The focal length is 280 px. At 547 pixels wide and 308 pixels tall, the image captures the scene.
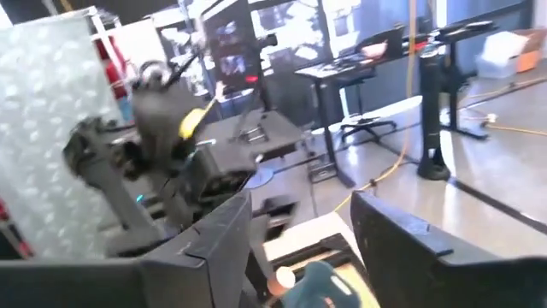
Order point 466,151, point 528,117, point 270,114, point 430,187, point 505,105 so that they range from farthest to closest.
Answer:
point 505,105 > point 528,117 > point 466,151 > point 430,187 > point 270,114

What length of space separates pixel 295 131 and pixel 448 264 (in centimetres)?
103.8

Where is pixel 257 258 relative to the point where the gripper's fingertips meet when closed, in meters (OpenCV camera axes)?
(-0.028, 0.069, 0.122)

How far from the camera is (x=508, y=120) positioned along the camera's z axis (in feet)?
9.309

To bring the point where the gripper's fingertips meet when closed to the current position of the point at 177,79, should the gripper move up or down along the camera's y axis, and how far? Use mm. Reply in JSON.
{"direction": "up", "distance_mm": 95}

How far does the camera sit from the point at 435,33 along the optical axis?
7.598 feet

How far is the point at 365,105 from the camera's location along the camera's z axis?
3.602 meters

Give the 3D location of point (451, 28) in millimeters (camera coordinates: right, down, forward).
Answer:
(1444, -1047, 2289)

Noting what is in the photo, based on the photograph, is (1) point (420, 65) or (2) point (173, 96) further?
(1) point (420, 65)

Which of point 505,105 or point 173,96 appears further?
point 505,105

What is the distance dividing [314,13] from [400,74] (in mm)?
1336

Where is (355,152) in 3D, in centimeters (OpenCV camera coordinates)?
(84.3, -1.7, 301.8)

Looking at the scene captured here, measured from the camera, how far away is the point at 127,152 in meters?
0.293

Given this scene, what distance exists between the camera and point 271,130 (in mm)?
1145

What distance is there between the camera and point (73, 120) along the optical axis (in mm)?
1875

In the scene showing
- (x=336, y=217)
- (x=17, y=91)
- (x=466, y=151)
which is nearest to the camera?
(x=336, y=217)

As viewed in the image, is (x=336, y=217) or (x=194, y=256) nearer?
(x=194, y=256)

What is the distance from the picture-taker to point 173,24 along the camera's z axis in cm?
304.4

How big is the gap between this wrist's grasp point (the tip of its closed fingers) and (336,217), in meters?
0.677

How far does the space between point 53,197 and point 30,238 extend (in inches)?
14.95

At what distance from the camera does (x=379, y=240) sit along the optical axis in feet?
0.267

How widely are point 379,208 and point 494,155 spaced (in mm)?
2887

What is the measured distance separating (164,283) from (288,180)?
2.757 metres

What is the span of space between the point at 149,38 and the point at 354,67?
1.847 m

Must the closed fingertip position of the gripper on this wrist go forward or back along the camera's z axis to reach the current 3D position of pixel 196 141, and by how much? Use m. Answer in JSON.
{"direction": "forward", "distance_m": 0.158}

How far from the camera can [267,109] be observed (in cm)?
143.6

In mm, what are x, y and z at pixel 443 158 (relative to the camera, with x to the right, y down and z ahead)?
(1350, 36, 2258)
